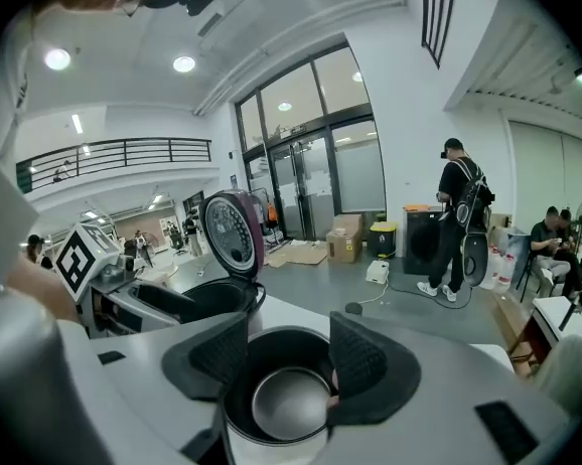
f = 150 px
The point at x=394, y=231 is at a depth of 6.9 feet.
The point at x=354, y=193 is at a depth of 9.3 feet.
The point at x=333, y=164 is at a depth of 9.4 feet.
